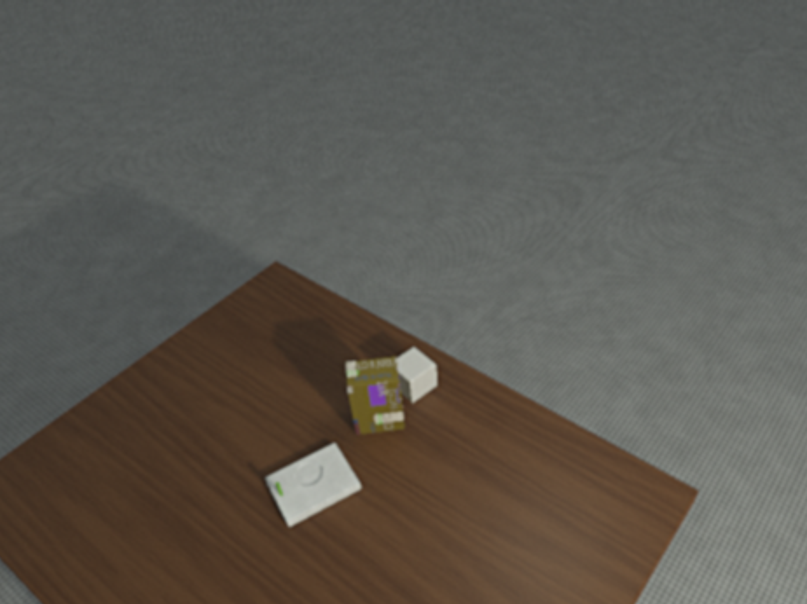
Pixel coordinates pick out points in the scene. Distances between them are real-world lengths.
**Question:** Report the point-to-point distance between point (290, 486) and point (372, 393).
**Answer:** 0.15 metres

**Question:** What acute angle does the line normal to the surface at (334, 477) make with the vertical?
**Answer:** 0°

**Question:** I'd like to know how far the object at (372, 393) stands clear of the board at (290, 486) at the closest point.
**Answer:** 0.03 metres

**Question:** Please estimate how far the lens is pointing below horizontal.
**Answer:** 43°

